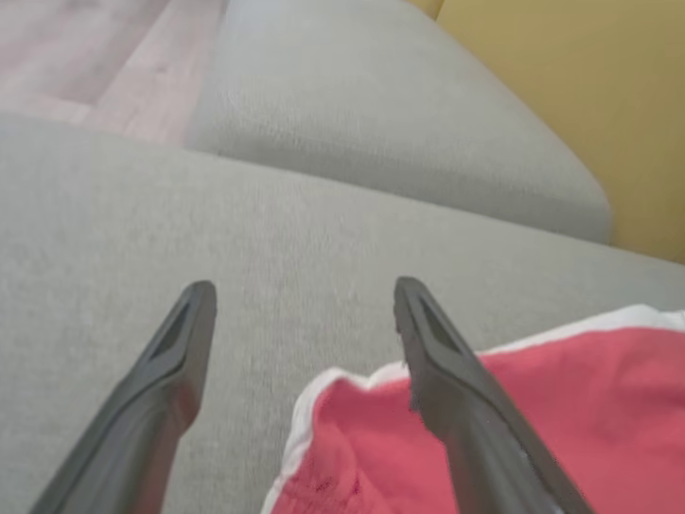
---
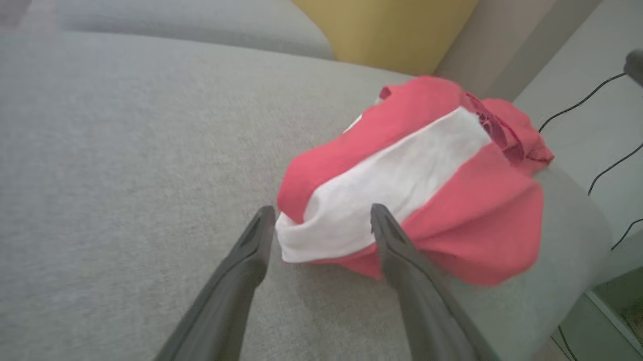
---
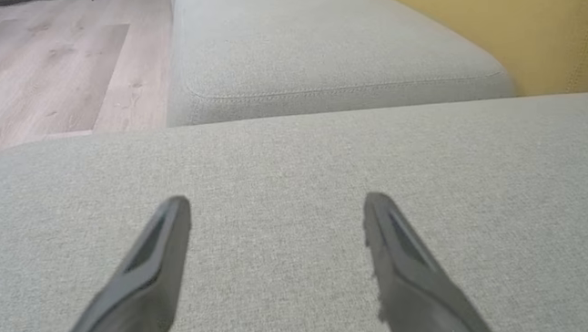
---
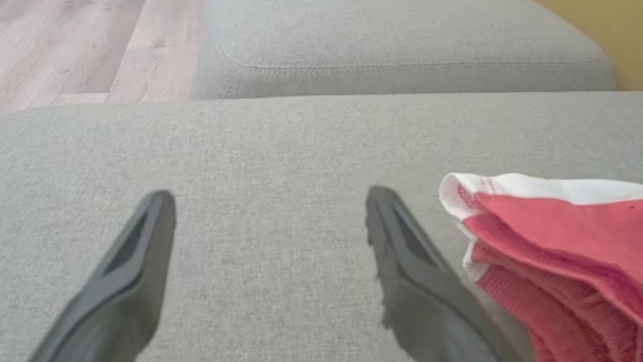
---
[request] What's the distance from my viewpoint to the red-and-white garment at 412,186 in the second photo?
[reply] 12.9 centimetres
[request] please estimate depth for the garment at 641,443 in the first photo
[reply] 21.2 centimetres
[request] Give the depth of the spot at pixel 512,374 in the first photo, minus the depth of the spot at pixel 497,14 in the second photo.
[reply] -40.7 centimetres
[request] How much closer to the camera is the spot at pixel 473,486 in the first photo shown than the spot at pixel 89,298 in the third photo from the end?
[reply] 4.3 centimetres
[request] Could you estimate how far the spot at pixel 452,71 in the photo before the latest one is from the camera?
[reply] 71.0 centimetres
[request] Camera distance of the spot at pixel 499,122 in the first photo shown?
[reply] 65.6 centimetres
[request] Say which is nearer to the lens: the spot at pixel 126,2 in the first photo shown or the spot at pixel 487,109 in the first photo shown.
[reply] the spot at pixel 487,109 in the first photo shown
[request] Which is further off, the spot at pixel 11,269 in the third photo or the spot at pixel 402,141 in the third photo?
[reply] the spot at pixel 402,141 in the third photo
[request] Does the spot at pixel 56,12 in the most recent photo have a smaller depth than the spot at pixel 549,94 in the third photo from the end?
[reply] no
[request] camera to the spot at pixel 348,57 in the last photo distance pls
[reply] 61.1 centimetres
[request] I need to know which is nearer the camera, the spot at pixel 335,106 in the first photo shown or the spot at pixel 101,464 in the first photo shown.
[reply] the spot at pixel 101,464 in the first photo shown
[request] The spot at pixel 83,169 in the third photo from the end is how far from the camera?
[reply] 15.0 centimetres
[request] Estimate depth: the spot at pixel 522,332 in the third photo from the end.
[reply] 21.2 centimetres
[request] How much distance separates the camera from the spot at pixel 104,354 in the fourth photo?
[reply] 6.6 centimetres
